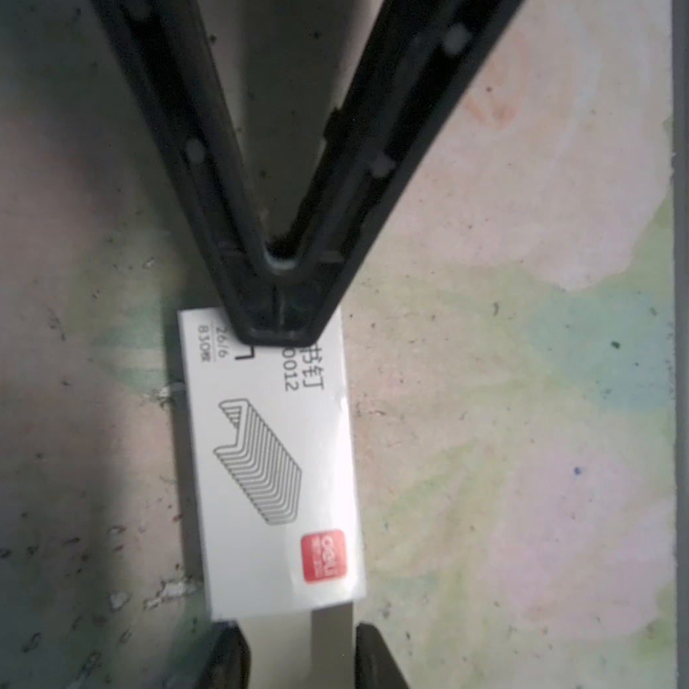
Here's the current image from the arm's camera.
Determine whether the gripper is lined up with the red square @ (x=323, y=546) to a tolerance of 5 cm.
Yes.
